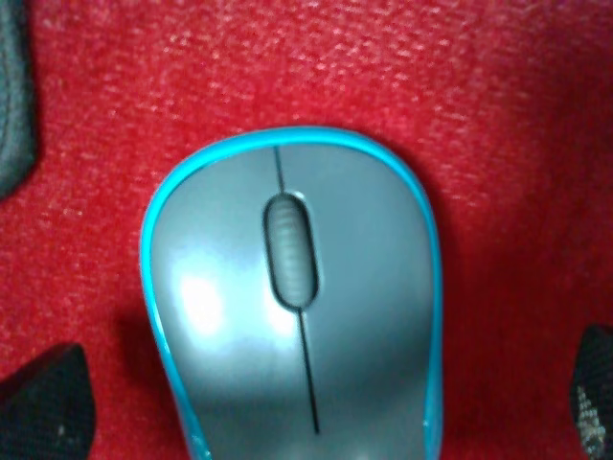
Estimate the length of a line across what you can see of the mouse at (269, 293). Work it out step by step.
Actual size ≈ 5.7 cm
Edges: (144, 294), (442, 292)
Size in pixels = √((442 − 144)² + (294 − 292)²) = 298 px
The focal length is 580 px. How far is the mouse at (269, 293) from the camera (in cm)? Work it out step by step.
Distance from the camera = focal length × actual size / size in pixels = 580 × 5.7 / 298 = 11.1 cm
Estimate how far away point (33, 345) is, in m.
0.13
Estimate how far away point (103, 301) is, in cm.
12.8
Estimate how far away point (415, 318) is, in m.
0.11
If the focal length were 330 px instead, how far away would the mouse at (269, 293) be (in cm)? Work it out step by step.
Distance from the camera = focal length × actual size / size in pixels = 330 × 5.7 / 298 = 6.3 cm
